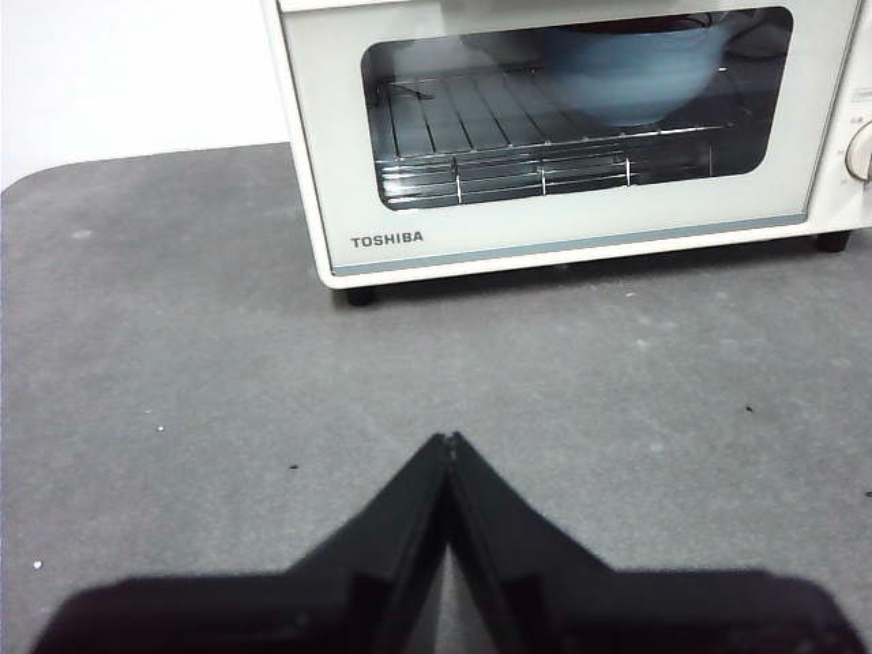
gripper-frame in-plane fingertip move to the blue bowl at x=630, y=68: right: 9.3 centimetres / up: 8.4 centimetres
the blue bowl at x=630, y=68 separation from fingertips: 27.2 centimetres
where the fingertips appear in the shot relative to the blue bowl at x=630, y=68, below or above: below
